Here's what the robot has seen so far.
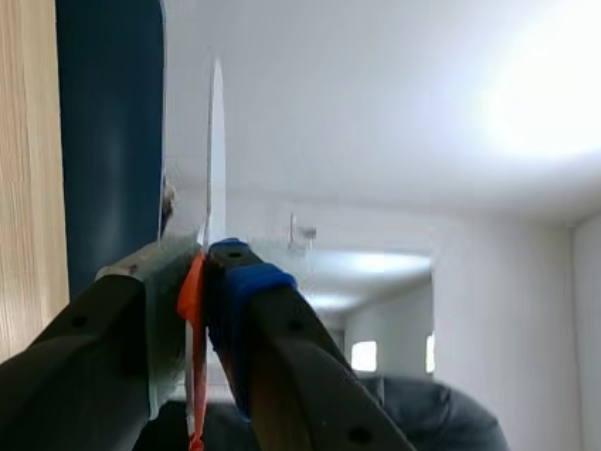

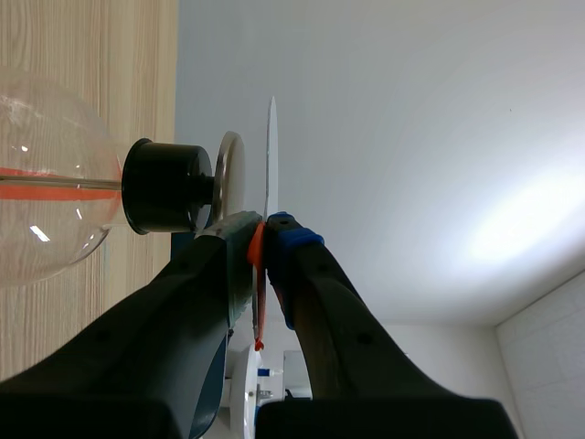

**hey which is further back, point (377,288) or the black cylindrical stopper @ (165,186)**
point (377,288)

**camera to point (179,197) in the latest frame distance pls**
0.4 feet

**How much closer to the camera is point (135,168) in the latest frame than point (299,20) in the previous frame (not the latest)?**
4.5 feet

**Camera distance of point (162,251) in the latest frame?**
1.6 feet

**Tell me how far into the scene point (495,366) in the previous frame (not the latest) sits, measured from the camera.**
8.5 feet

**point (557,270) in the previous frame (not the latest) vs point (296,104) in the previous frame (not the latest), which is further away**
point (557,270) in the previous frame (not the latest)

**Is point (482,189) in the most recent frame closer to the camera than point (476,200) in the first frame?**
yep

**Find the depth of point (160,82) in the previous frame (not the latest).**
1.8 feet

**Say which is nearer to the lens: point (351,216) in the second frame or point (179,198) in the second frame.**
point (179,198) in the second frame

